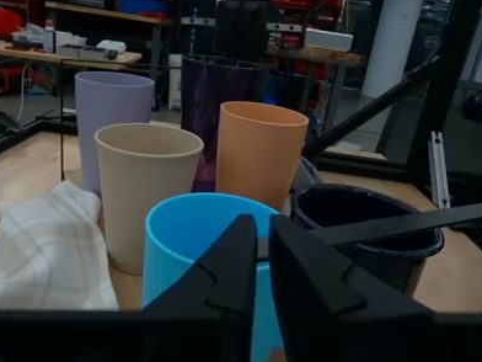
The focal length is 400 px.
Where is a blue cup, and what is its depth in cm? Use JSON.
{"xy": [187, 221], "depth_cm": 26.1}
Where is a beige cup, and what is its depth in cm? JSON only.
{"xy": [162, 171], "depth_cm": 28.5}
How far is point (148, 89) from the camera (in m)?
0.39
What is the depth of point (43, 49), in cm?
238.5
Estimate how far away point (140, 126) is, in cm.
34.3
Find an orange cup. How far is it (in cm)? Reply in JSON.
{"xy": [261, 128], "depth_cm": 31.3}
